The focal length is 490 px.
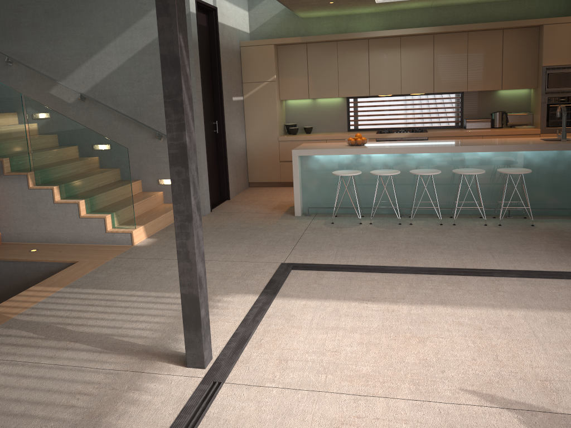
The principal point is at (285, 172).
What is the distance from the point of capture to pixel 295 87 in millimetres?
8642

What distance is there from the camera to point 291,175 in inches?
342

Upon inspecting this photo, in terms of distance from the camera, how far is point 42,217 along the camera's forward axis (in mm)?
5868

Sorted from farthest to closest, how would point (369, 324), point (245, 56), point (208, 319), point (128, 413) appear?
point (245, 56)
point (369, 324)
point (208, 319)
point (128, 413)

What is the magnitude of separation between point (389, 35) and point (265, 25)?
2.33 meters

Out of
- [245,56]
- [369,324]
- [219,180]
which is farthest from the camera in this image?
[245,56]

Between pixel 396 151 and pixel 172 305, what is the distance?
3.49m

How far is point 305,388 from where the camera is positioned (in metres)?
2.78

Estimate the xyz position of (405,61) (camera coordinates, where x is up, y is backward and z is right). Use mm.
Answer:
(1851, -8164, 1982)

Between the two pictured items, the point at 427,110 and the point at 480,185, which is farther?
the point at 427,110

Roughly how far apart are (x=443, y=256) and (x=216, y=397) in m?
2.83

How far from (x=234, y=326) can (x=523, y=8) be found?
7.22m

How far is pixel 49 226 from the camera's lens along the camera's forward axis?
19.2 ft

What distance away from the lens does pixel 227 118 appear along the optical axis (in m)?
7.84

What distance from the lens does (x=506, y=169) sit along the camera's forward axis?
5.90 metres

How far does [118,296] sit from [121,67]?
12.4 ft

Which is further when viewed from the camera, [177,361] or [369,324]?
[369,324]

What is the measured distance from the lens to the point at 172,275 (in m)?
4.63

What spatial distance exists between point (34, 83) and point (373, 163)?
5.02 meters

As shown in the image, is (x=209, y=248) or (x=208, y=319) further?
(x=209, y=248)

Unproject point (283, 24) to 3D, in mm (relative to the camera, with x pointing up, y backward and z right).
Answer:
(2683, -8901, -35)

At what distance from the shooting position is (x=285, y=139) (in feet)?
28.2

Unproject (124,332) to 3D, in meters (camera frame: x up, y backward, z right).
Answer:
(-1.15, -3.53, -1.16)
